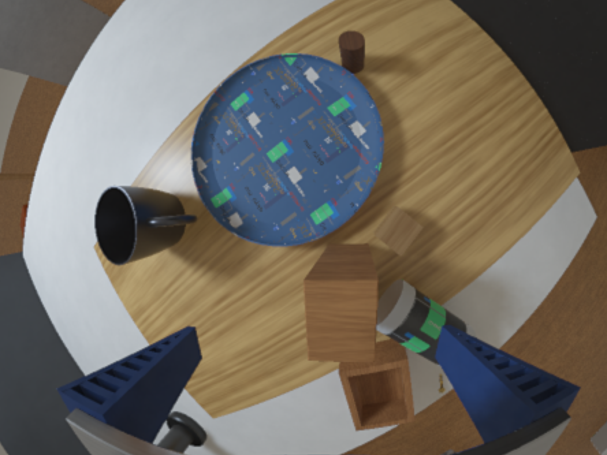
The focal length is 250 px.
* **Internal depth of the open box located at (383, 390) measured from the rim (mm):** 40
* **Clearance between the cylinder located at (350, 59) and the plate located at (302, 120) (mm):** 6
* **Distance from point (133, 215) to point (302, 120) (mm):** 253
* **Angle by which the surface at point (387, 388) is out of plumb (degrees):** 90
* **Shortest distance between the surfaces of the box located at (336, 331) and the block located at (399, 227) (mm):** 12
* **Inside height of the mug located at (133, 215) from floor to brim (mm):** 84
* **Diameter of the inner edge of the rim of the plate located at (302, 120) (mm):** 214
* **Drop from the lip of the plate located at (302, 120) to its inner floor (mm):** 16
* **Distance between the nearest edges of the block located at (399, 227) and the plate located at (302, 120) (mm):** 27
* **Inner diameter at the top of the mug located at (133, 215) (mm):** 84
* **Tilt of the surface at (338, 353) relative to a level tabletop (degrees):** 0
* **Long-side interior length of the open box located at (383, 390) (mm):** 86
